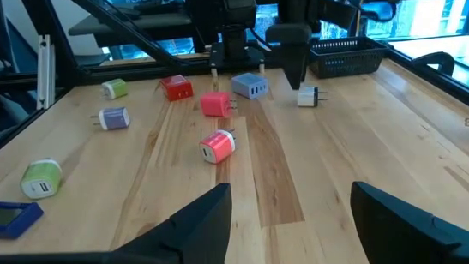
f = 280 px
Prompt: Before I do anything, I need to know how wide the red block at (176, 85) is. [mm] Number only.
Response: 49

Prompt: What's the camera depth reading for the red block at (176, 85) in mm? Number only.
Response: 512

